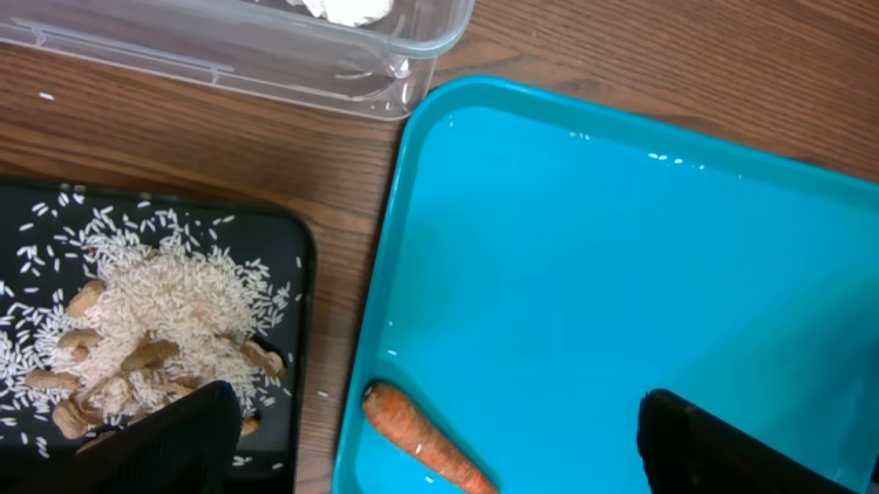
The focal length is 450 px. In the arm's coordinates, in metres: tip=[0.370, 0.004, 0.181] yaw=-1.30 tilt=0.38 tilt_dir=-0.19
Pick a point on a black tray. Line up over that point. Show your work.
Black tray: pixel (267, 233)
Spot straight below the gripper: (387, 269)
Offset right in the image ≈ -0.070 m
Offset up in the image ≈ 0.021 m
Image right, in the arm's axes = (cos(yaw), sin(yaw)) = (cos(-1.30), sin(-1.30)) = (0.267, -0.964)
Image up, in the arm's axes = (-sin(yaw), cos(yaw)) = (0.964, 0.267)
Move = offset right × image right + offset up × image up = -0.070 × (0.267, -0.964) + 0.021 × (0.964, 0.267) = (0.002, 0.073) m
Goal = tip + move = (0.370, 0.004) + (0.002, 0.073) = (0.372, 0.077) m
Length of the move = √(0.002² + 0.073²) = 0.073 m
Lined up before the move (within 0.02 m)? 0.073 ≥ 0.02, so no
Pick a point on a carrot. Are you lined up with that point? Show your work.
Carrot: pixel (394, 416)
Spot straight below the gripper: (387, 269)
Offset right in the image ≈ 0.003 m
Offset up in the image ≈ -0.085 m
Image right, in the arm's axes = (cos(yaw), sin(yaw)) = (cos(-1.30), sin(-1.30)) = (0.267, -0.964)
Image up, in the arm's axes = (-sin(yaw), cos(yaw)) = (0.964, 0.267)
Move = offset right × image right + offset up × image up = 0.003 × (0.267, -0.964) + (-0.085) × (0.964, 0.267) = (-0.081, -0.026) m
Goal = tip + move = (0.370, 0.004) + (-0.081, -0.026) = (0.289, -0.022) m
Length of the move = √((-0.081)² + (-0.026)²) = 0.085 m
Lined up (within 0.02 m)? 0.085 ≥ 0.02, so no
